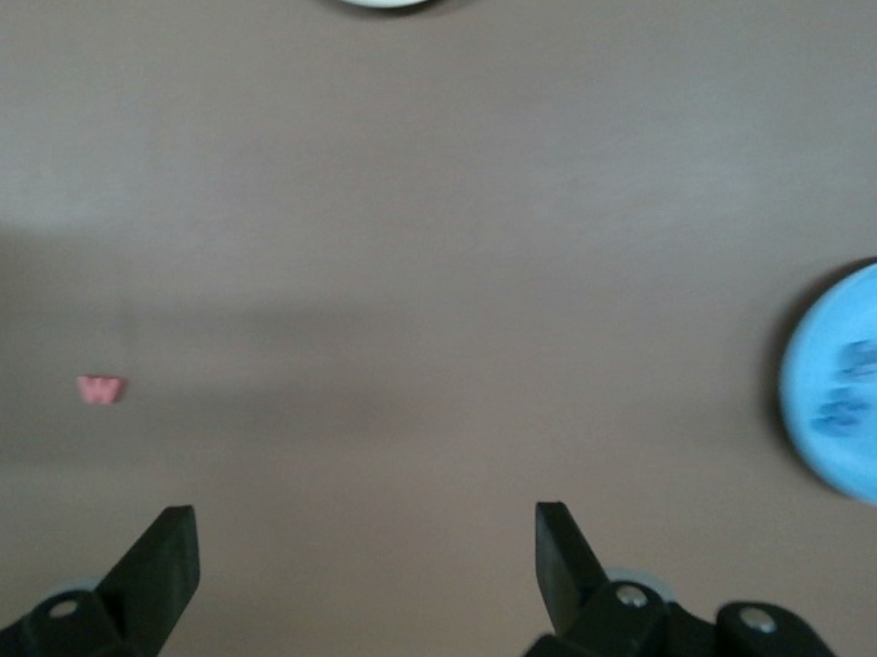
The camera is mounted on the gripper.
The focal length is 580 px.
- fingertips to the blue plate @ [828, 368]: 17 inches
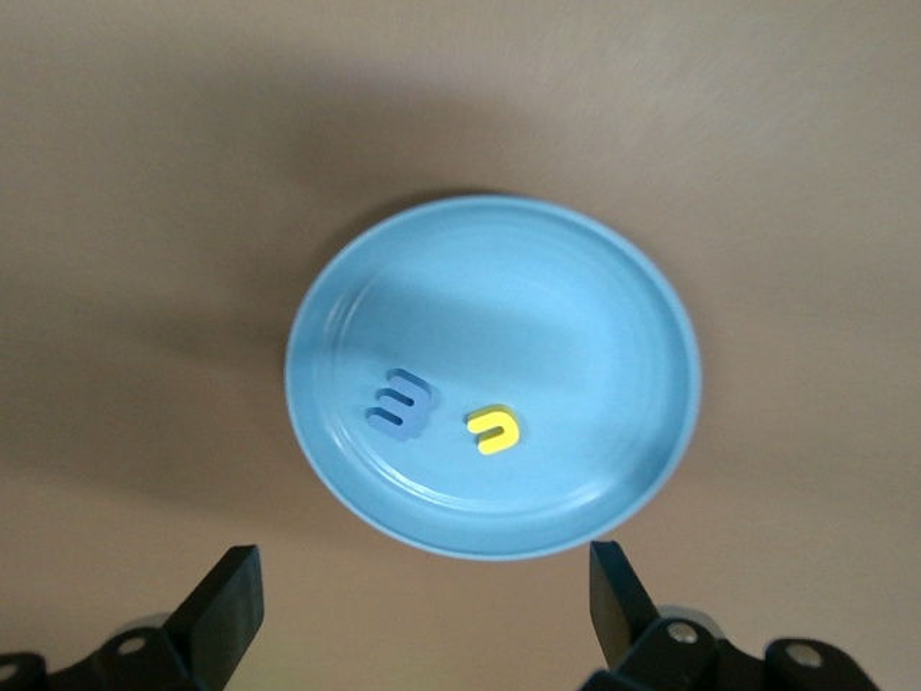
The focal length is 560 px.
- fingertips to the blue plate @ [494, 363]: 5 inches
